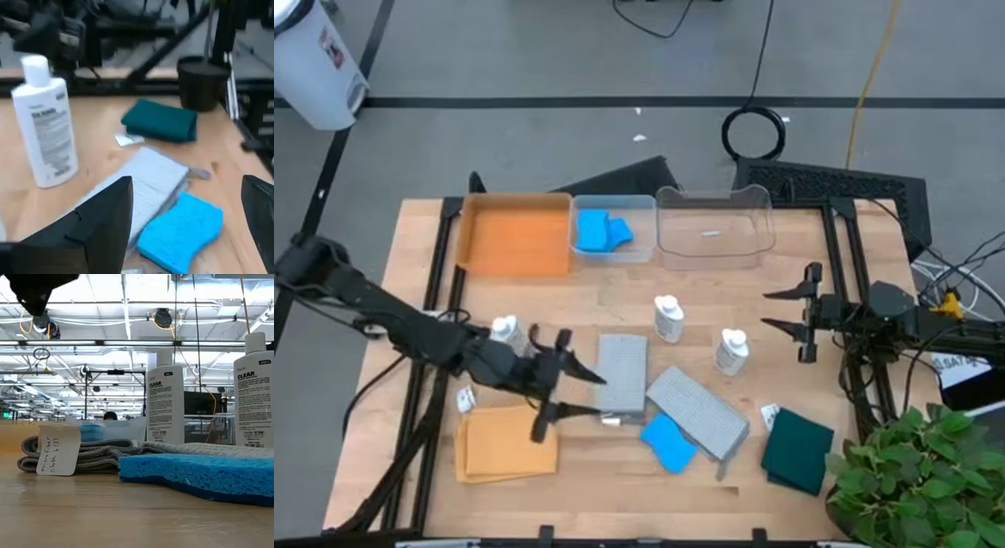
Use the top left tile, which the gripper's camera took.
Who's farther from the camera here, the blue sponge near (179, 232) or the spot at pixel (56, 20)?
The spot at pixel (56, 20)
In this picture, how far from the camera is the dark green cloth near (161, 119)? Report lengths in m.
0.495 m
distance camera the spot at pixel (228, 45)
Report lengths in m.
0.561 m
At what distance from the camera does the spot at pixel (220, 129) appear? Report lengths in m.
0.522 m
What's the camera's distance to the spot at pixel (77, 263)? Report lengths in m.
0.055 m
nearer the camera? the spot at pixel (238, 195) or the spot at pixel (188, 95)
The spot at pixel (238, 195)
Camera distance of the spot at pixel (115, 268)? Report lengths in m.
0.082 m
